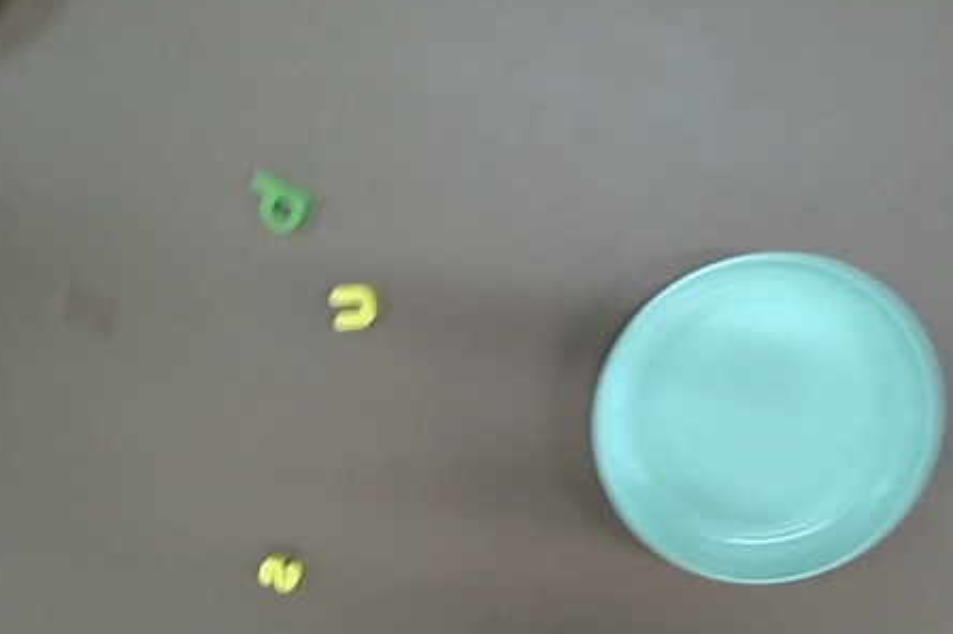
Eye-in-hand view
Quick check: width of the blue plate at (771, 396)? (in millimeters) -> roughly 201 millimeters
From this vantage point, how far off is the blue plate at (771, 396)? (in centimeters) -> roughly 48.9 centimeters
